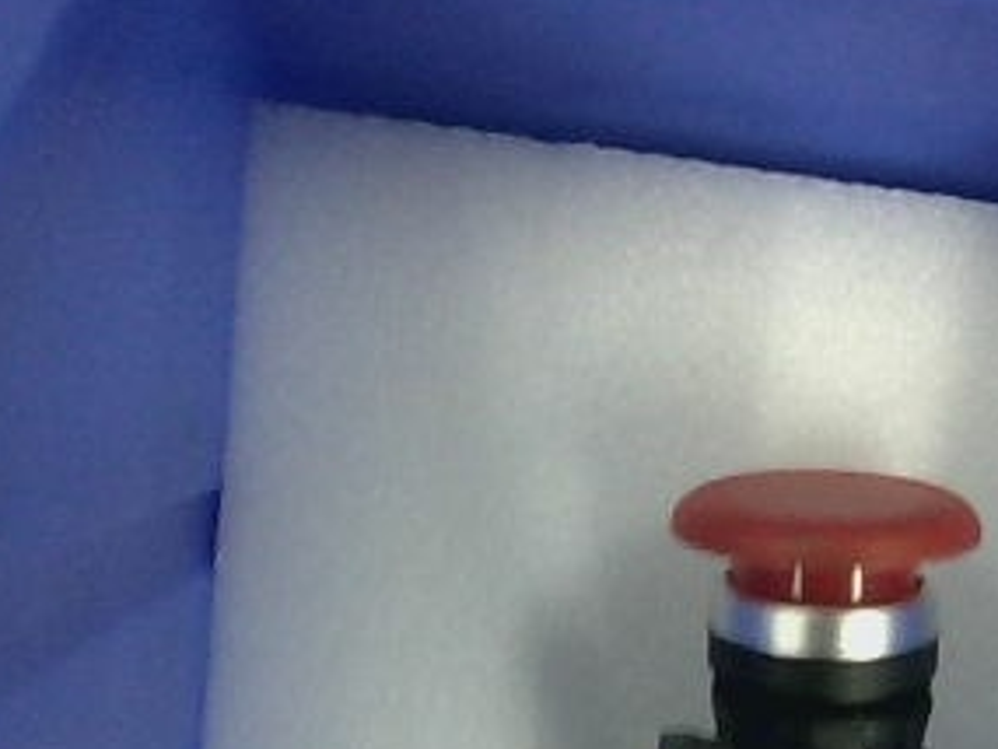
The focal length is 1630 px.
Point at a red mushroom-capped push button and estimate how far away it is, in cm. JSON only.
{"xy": [810, 537], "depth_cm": 19.7}
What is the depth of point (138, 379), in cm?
18.5
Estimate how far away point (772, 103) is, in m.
0.21
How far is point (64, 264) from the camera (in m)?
0.16
